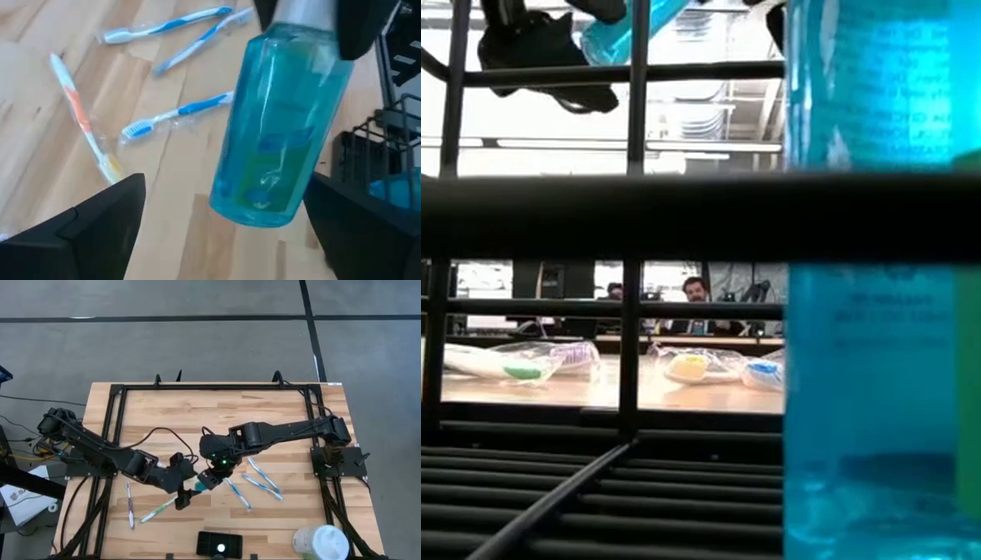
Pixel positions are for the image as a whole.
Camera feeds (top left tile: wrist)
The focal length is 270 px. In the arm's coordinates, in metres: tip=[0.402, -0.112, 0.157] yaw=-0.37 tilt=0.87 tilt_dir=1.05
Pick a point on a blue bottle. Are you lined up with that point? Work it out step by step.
Blue bottle: pixel (279, 130)
Where the gripper would land if lowered straight down: (227, 179)
Gap right in the picture ≈ 0.009 m
Gap up in the picture ≈ 0.005 m
Picture right, in the arm's axes = (cos(yaw), sin(yaw)) = (cos(-0.37), sin(-0.37)) = (0.932, -0.362)
Picture up, in the arm's axes = (-sin(yaw), cos(yaw)) = (0.362, 0.932)
Move = gap right · picture right + gap up · picture up = 0.009 · (0.932, -0.362) + 0.005 · (0.362, 0.932) = (0.010, 0.001) m
Goal = tip + move = (0.402, -0.112) + (0.010, 0.001) = (0.412, -0.111) m
Distance to move = √(0.010² + 0.001²) = 0.010 m
Lined up (within 0.02 m)? 0.010 < 0.02, so yes
